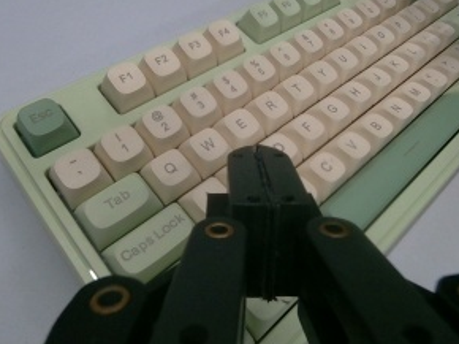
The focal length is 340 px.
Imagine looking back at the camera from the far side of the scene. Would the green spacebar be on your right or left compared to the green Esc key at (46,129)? Left
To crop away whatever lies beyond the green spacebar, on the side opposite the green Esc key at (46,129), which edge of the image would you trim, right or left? Right
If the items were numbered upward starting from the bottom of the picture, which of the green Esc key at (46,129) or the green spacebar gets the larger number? The green Esc key
